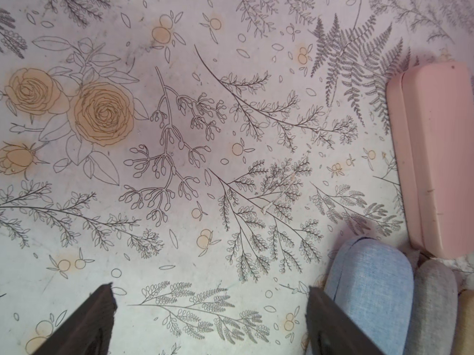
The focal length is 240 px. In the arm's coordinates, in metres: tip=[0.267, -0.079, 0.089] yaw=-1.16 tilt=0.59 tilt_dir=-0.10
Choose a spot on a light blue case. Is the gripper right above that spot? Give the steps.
Light blue case: pixel (369, 293)
Where the gripper would land: (181, 237)
Gap right in the picture ≈ 0.134 m
Gap up in the picture ≈ -0.042 m
Picture right, in the arm's axes = (cos(yaw), sin(yaw)) = (cos(-1.16), sin(-1.16)) = (0.399, -0.917)
Picture up, in the arm's axes = (-sin(yaw), cos(yaw)) = (0.917, 0.399)
Move = gap right × picture right + gap up × picture up = 0.134 × (0.399, -0.917) + (-0.042) × (0.917, 0.399) = (0.015, -0.140) m
New position = tip + move = (0.267, -0.079) + (0.015, -0.140) = (0.282, -0.219) m
Length of the move = √(0.015² + (-0.140)²) = 0.141 m
Lined up (within 0.02 m)? 0.141 ≥ 0.02, so no
